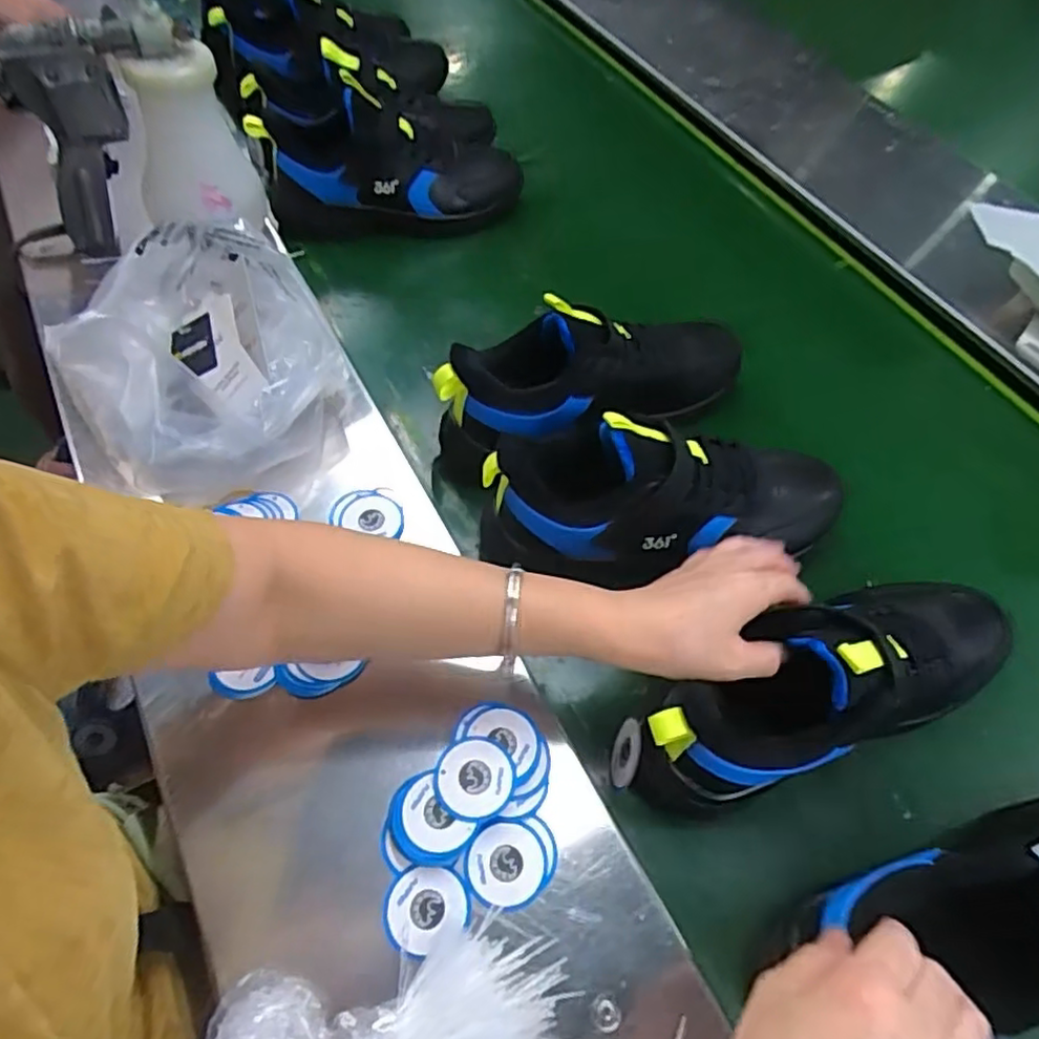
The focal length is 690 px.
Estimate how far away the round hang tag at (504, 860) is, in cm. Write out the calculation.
Edge pixels: (464, 865), (554, 865)
Real size ≈ 5.4 cm
Apparent size = 554 - 464 = 90 px
Distance = focal length * real size / apparent size = 690 * 5.4 / 90 = 41.4 cm
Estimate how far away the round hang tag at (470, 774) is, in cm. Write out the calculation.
Edge pixels: (474, 737), (474, 822)
Real size ≈ 5.2 cm
Apparent size = 822 - 737 = 85 px
Distance = focal length * real size / apparent size = 690 * 5.2 / 85 = 42.2 cm
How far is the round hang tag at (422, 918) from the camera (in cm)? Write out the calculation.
Edge pixels: (420, 866), (419, 959)
Real size ≈ 5.4 cm
Apparent size = sqrt((420 - 419)^2 + (959 - 866)^2) = 93 px
Distance = focal length * real size / apparent size = 690 * 5.4 / 93 = 40.1 cm
